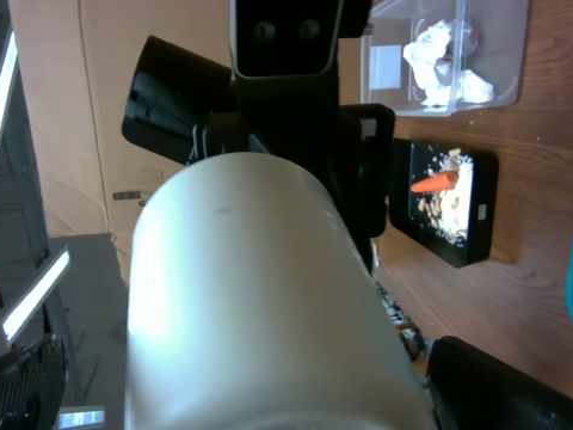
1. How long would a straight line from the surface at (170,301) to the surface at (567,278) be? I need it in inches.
21.5 inches.
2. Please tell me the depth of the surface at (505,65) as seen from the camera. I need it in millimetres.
542 millimetres.
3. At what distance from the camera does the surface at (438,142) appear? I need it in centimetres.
71.1 centimetres.
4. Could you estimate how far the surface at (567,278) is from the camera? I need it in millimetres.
490 millimetres.
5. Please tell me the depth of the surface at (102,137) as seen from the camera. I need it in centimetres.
74.4 centimetres.
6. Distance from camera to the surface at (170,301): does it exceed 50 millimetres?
Yes.
